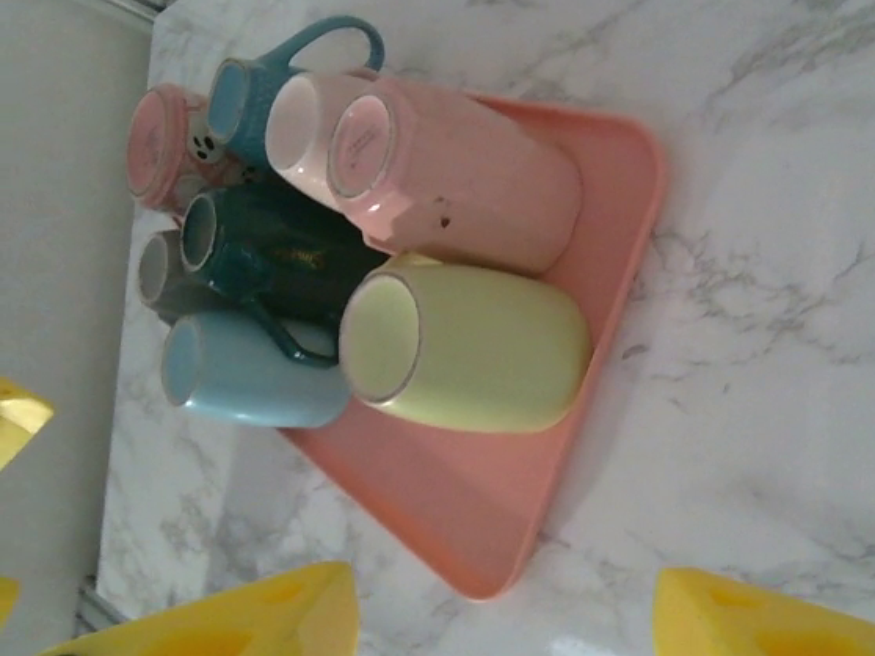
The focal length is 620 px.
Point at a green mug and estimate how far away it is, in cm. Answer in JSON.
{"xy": [284, 256], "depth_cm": 37.0}
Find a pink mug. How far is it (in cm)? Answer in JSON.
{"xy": [436, 174], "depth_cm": 26.1}
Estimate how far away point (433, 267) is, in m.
0.273
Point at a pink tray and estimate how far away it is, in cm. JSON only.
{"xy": [461, 496], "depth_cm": 36.3}
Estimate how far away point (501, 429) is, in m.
0.303
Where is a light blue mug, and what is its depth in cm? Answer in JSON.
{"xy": [225, 371], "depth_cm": 37.5}
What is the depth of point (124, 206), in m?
0.780
